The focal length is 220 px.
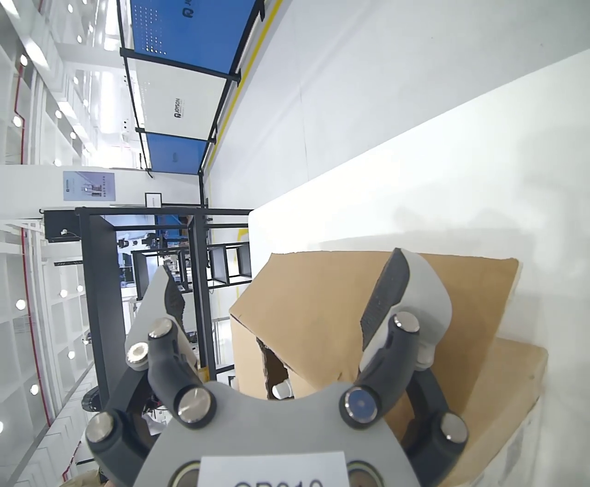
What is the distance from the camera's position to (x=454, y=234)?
7.91 inches

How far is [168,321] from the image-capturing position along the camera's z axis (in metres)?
0.08

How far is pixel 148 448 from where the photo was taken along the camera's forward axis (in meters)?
0.06

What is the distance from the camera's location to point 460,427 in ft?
0.20

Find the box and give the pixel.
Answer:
(322, 312)

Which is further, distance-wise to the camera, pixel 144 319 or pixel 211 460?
pixel 144 319

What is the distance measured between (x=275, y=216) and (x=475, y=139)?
18.09 inches

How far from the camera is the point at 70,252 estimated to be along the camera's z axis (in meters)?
3.72

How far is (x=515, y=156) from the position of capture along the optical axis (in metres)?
0.15

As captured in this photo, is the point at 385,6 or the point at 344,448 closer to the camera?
the point at 344,448

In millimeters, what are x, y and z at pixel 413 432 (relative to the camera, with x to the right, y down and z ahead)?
(41, 62, 69)

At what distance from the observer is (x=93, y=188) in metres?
2.75

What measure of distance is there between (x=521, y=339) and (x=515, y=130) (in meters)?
0.16

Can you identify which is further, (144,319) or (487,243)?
(487,243)

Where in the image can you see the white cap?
[281,390]

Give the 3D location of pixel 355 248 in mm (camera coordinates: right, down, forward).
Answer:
(96, 11, 321)

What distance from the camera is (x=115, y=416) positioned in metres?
0.06

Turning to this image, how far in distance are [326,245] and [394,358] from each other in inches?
12.97

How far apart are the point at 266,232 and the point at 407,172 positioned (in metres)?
0.48
